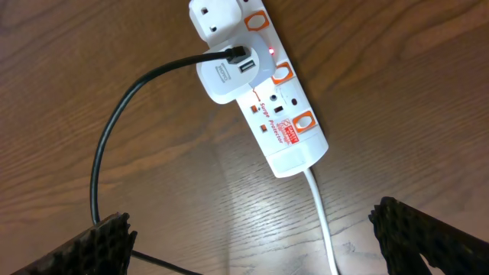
- the power strip at (273, 104) sideways correction: right: 3.1 cm
